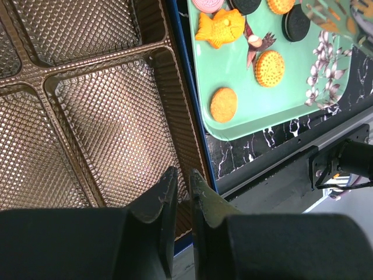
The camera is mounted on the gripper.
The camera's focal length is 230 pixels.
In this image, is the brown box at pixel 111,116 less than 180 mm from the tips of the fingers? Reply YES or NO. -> YES
